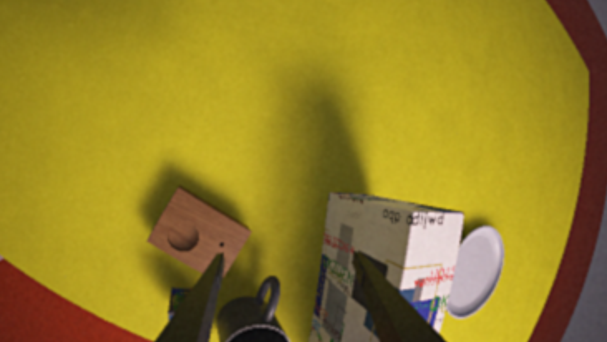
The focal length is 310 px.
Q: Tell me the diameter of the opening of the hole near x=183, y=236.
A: Approximately 3.2 cm
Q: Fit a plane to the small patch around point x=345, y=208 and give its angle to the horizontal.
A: Approximately 90°
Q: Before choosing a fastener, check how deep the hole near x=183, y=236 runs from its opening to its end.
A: Approximately 0.8 cm
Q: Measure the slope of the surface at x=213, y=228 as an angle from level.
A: Approximately 0°
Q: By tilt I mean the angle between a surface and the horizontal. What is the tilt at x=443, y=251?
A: Approximately 0°
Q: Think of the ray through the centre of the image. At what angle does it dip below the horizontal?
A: Approximately 70°
